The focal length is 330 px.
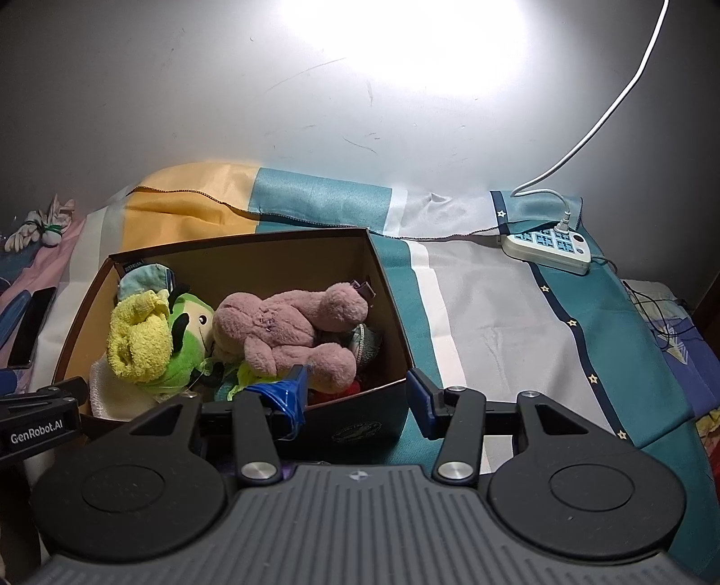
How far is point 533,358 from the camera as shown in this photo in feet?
1.223

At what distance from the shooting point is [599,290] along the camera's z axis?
47.1 cm

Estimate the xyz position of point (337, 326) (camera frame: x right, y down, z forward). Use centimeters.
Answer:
(-1.9, 2.9, 28.7)

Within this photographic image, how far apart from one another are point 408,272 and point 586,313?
0.931ft

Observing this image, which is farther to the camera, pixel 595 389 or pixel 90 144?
pixel 90 144

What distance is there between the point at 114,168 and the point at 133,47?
253 millimetres

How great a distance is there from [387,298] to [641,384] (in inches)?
15.32

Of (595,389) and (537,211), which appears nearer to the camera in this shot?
(595,389)

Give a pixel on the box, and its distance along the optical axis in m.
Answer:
[384, 319], 0.321 m

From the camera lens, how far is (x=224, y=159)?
0.534 meters

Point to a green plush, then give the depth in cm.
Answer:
[185, 333], 28.8 cm

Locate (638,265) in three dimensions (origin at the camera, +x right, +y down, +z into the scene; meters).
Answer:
(0.793, -0.074, 0.711)

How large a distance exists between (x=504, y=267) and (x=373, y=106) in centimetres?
33.7

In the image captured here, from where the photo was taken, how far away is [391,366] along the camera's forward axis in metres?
0.293

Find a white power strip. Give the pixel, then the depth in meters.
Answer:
[545, 248], 0.505 meters

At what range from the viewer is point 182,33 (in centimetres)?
36.9

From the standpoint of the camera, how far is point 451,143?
535 millimetres

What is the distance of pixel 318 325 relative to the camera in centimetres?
29.7

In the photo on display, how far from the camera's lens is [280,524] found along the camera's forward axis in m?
0.042
